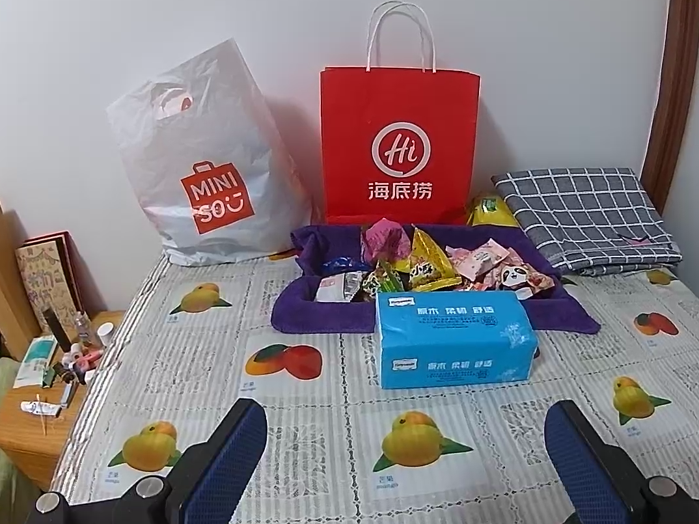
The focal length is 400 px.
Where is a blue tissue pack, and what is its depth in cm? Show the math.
Pixel: (439, 339)
Opposite edges: (376, 340), (536, 338)
Size in the image = √((536 - 376)² + (340 - 338)²) = 160 px
Actual size ≈ 15.5 cm
Distance = focal length · actual size / size in the image = 400 · 15.5 / 160 = 38.8 cm
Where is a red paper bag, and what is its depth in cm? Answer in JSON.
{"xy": [399, 131], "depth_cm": 53.3}
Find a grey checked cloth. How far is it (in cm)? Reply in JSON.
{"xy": [591, 222], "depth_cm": 65.6}
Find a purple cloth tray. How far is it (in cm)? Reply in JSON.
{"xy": [295, 312], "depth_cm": 43.8}
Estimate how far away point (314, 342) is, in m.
0.438
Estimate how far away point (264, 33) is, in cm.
49.9
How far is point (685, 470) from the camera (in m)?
0.297
